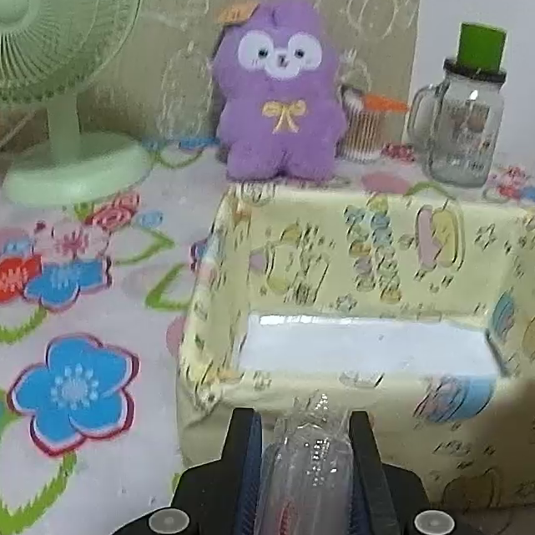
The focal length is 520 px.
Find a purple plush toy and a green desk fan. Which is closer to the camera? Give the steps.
Purple plush toy: at (280, 93), depth ~ 49.4 cm
Green desk fan: at (31, 41), depth ~ 33.6 cm
Depths: 33.6 < 49.4
Closer to the camera: green desk fan
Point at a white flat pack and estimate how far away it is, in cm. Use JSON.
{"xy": [363, 346], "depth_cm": 31.3}
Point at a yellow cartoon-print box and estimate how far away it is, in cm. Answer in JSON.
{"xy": [396, 425], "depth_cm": 17.9}
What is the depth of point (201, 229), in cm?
44.0
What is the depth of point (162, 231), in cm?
43.2
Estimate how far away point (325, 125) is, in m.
0.51
